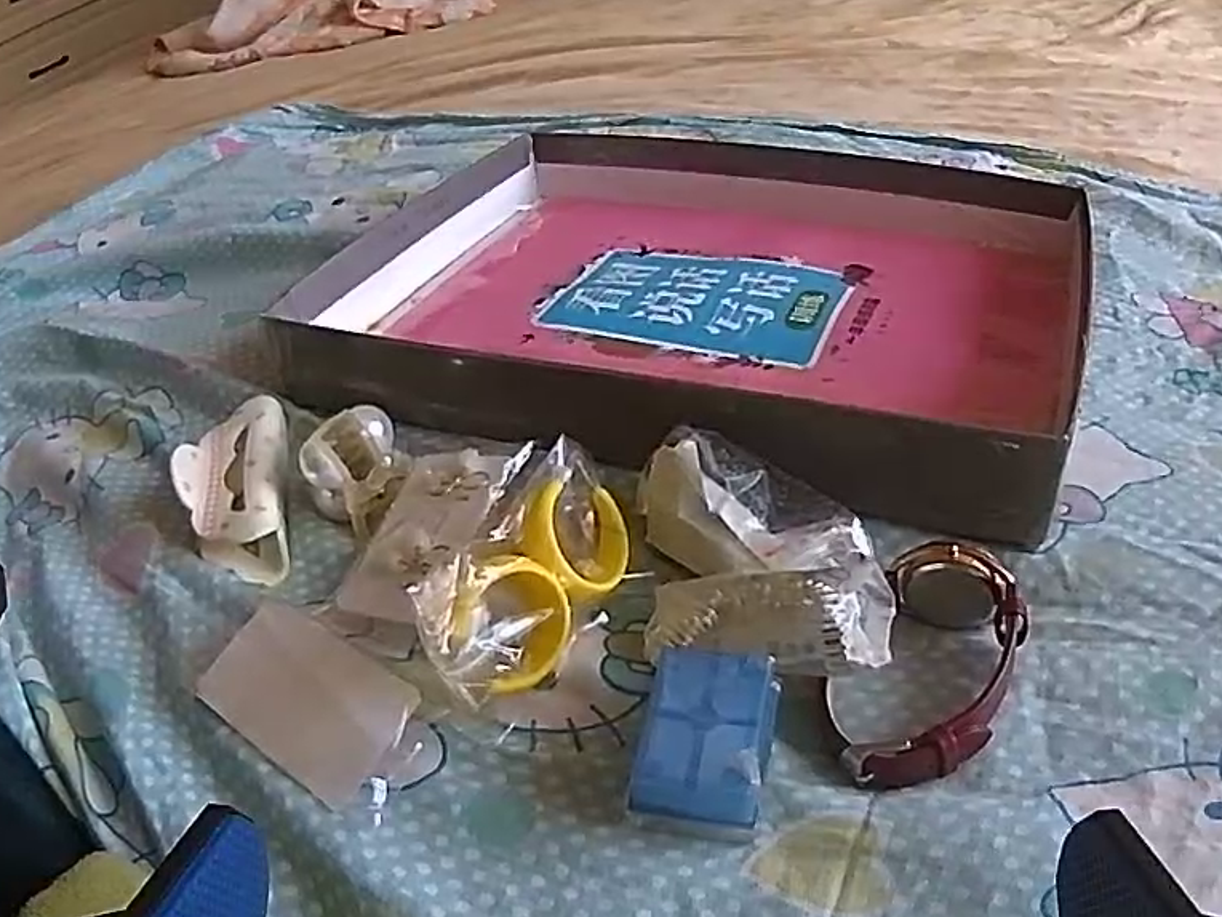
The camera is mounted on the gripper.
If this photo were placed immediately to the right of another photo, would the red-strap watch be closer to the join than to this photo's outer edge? no
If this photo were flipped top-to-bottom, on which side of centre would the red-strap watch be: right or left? right
